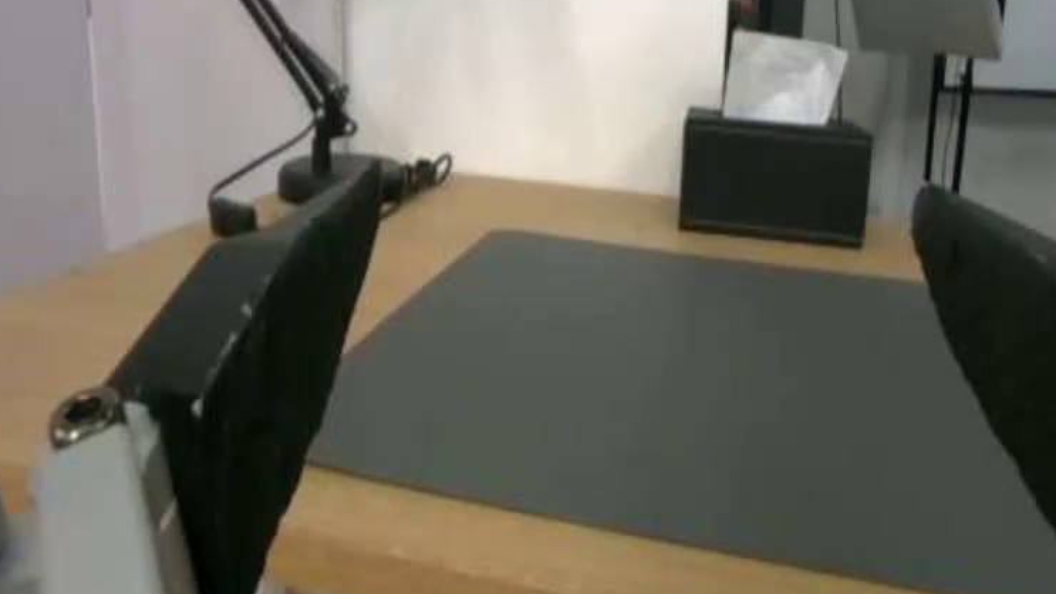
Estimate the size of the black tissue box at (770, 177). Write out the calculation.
Real span: about 18.9 cm
Edge pixels: (683, 168), (867, 187)
Span in the image = sqrt((867 - 683)^2 + (187 - 168)^2) = 185 px
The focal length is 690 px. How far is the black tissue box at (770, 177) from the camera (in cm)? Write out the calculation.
Distance = focal length * real span / span in the image = 690 * 18.9 / 185 = 70.5 cm
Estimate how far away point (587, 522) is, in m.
0.31
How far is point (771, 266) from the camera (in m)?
0.64
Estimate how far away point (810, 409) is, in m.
0.41
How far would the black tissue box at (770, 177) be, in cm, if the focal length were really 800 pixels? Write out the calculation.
Distance = focal length * real span / span in the image = 800 * 18.9 / 185 = 81.7 cm
